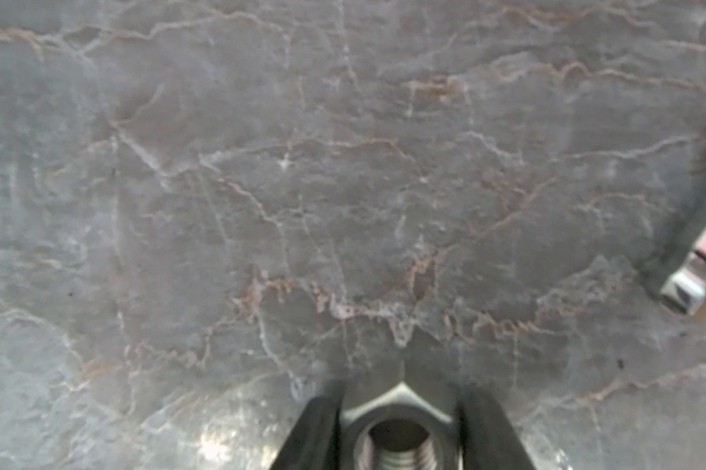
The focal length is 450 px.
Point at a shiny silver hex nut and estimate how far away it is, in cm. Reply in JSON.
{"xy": [397, 455], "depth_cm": 9.2}
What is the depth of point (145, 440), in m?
0.097
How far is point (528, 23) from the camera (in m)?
0.086
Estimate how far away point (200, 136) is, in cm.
8.9
